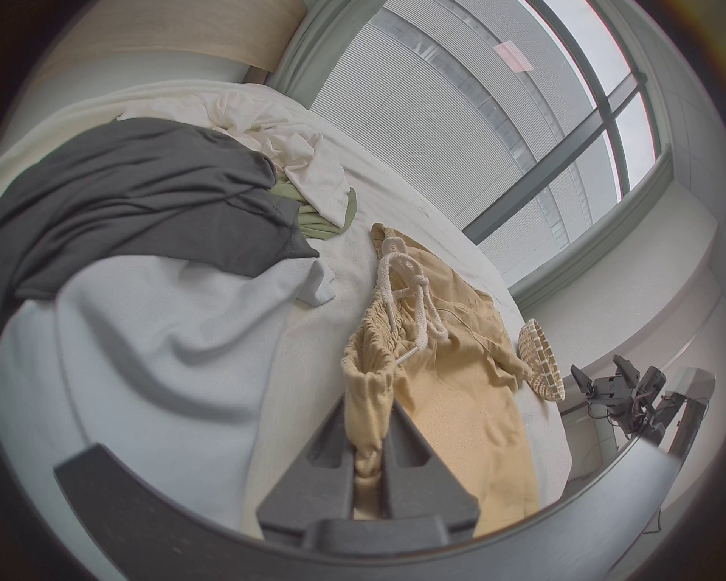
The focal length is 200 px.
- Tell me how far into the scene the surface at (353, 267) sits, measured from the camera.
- 227 mm
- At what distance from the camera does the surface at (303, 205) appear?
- 206 mm
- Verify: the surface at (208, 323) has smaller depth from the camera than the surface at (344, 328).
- yes
